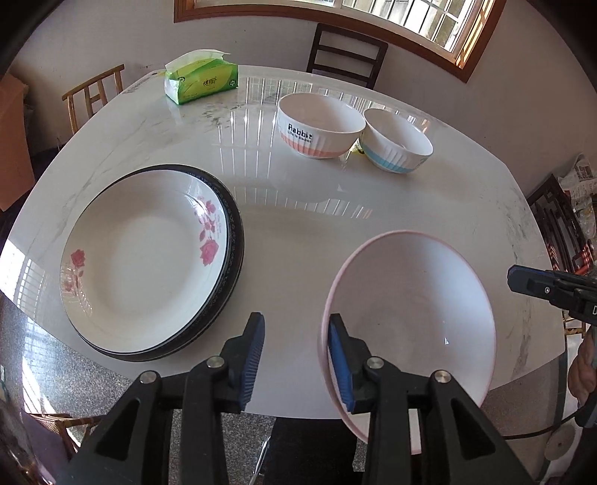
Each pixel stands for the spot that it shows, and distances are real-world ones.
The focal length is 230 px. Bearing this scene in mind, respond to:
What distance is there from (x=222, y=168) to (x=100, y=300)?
20.3 centimetres

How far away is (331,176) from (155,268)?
9.00 inches

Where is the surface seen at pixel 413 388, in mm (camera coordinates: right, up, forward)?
(43, -47, 65)

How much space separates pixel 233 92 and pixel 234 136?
17.8 cm

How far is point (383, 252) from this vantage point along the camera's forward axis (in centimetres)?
15.7

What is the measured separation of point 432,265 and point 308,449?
0.291 m

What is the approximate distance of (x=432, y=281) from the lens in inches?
6.70

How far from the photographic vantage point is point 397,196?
286mm

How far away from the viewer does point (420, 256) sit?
0.540ft

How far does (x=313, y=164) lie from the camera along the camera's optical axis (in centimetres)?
28.4

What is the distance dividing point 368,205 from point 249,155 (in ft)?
0.543

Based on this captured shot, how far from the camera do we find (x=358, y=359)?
0.081m

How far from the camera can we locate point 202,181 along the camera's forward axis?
190 mm

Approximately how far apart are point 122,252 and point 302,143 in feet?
0.752

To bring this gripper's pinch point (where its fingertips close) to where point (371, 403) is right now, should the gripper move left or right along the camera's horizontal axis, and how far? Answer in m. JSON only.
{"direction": "right", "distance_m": 0.026}

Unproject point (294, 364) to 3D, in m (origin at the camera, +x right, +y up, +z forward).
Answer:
(0.000, -0.088, 0.175)

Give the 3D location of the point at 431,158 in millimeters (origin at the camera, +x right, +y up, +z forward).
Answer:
(272, 197, 367)

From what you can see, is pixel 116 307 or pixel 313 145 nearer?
pixel 116 307

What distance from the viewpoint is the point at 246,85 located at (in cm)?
38.4

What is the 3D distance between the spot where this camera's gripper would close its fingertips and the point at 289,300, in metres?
0.068

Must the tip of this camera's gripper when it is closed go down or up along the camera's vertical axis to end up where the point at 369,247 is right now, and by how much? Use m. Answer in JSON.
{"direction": "up", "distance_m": 0.042}

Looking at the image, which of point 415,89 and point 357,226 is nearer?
point 357,226

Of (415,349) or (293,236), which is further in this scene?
(293,236)

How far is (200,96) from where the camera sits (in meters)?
0.334

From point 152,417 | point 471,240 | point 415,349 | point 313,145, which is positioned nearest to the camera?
point 152,417

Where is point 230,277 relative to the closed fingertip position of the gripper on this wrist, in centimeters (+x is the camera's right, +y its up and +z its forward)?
(-4.8, 2.0, 3.8)

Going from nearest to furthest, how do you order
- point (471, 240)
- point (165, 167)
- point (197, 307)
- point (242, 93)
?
point (197, 307) → point (165, 167) → point (471, 240) → point (242, 93)
